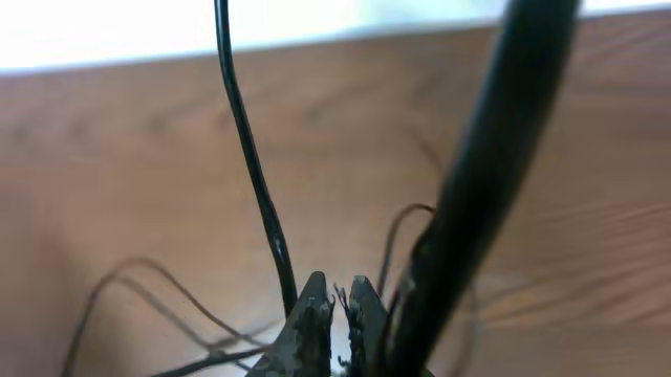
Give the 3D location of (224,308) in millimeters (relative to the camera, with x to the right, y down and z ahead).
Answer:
(-127, 144, 400)

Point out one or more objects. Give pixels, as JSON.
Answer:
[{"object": "black cable", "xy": [253, 157]}, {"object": "thick blurred black lead", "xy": [493, 157]}]

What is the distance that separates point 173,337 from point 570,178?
497mm

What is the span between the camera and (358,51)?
0.435 meters

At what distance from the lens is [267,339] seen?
0.389 metres

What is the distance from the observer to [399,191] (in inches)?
15.80

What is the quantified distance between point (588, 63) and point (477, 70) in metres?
0.130

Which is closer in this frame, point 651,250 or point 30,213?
point 651,250

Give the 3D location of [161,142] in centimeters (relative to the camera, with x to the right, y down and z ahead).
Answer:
(-22.3, -5.7, 44.3)

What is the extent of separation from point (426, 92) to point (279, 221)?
0.782 ft

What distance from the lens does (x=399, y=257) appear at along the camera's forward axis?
38.9 centimetres

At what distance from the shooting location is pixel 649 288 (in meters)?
0.358

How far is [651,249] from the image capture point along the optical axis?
36.4cm

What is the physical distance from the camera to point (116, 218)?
1.418ft

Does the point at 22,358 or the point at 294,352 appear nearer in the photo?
the point at 294,352

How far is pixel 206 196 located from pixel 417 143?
10.56 inches

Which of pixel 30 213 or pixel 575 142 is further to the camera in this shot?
pixel 30 213

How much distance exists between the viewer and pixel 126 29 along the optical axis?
0.377 meters
